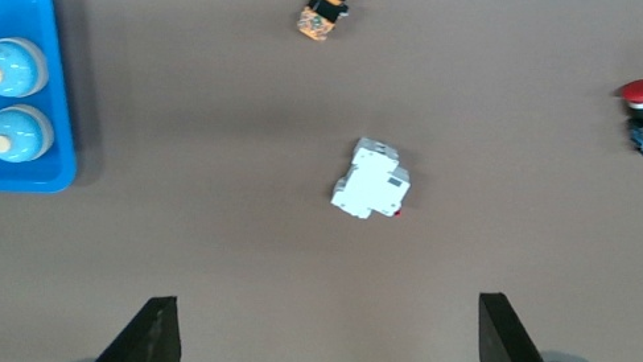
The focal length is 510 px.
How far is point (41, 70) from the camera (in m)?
0.54
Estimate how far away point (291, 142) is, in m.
0.57
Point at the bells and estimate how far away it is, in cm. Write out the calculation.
Pixel: (11, 68)
Endpoints: (12, 37), (12, 97)
Size in pixels = 97 - 37 = 60 px
Physical size ≈ 6.2 cm
Distance from the camera = focal length · physical size / size in pixels = 510 · 6.2 / 60 = 52.7 cm
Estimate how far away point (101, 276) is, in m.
0.64
